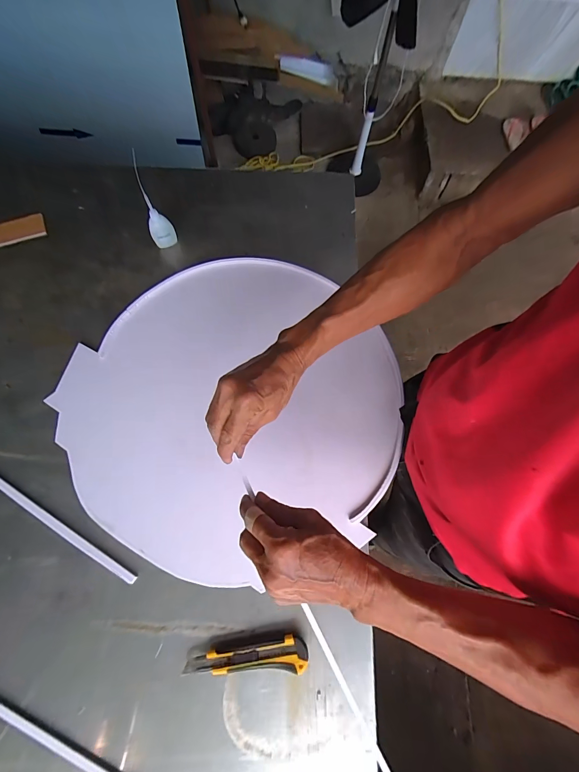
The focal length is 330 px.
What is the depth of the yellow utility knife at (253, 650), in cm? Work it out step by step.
Opposite edges: (188, 658), (308, 658)
True span across the line of sight ≈ 16.7 cm
Apparent span = 308 − 188 = 120 px
Depth = focal length × true span / apparent span = 330 × 16.7 / 120 = 45.9 cm
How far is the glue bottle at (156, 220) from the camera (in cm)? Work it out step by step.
Opposite edges: (131, 150), (177, 243)
True span across the line of sight ≈ 18.8 cm
Apparent span = √((177 − 131)² + (243 − 150)²) = 104 px
Depth = focal length × true span / apparent span = 330 × 18.8 / 104 = 59.7 cm
